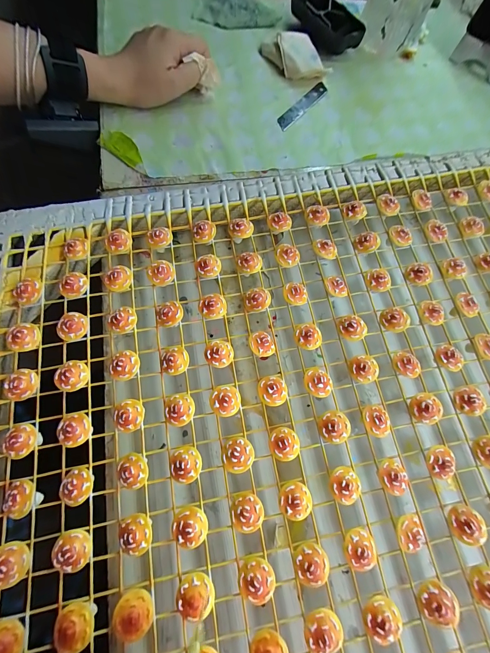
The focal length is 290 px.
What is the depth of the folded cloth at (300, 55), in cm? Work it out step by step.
Endpoints: (278, 32), (310, 79)
Physical span ≈ 7.2 cm
Span in pixels = sqrt((310 - 278)^2 + (79 - 32)^2) = 57 px
Distance from the camera = focal length * physical span / span in pixels = 290 * 7.2 / 57 = 36.6 cm
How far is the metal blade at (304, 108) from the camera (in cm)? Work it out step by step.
Endpoints: (279, 126), (325, 86)
Physical span ≈ 7.3 cm
Span in pixels = sqrt((325 - 279)^2 + (126 - 86)^2) = 61 px
Distance from the camera = focal length * physical span / span in pixels = 290 * 7.3 / 61 = 34.7 cm
